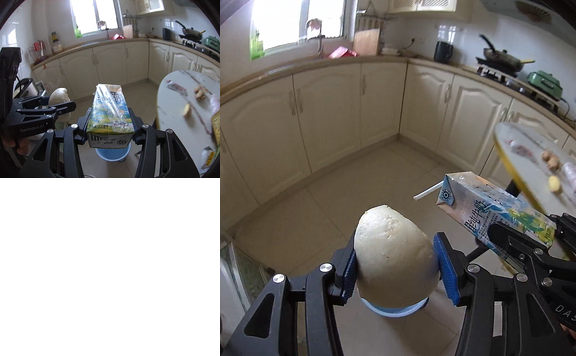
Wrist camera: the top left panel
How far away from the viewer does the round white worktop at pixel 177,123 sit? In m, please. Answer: Roughly 0.127 m
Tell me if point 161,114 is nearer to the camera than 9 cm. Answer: No
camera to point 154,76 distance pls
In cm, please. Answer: Roughly 130.9 cm
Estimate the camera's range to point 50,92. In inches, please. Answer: Roughly 42.4 in
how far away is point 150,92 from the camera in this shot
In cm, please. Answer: Roughly 129.1 cm
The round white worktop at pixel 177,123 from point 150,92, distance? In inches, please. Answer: Roughly 50.6 in
